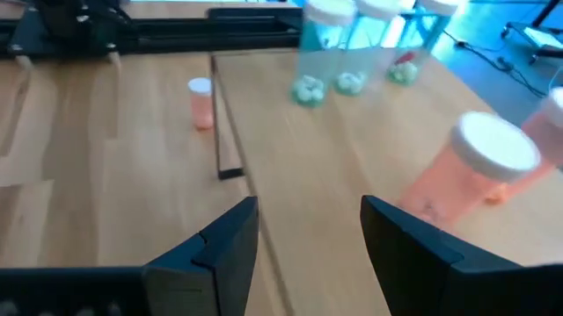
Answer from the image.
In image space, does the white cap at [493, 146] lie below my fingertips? no
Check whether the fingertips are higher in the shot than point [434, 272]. yes
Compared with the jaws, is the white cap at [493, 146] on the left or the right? right
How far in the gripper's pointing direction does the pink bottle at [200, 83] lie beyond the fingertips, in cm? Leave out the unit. 23.0
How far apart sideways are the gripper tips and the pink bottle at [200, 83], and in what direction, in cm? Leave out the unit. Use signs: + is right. -10.9
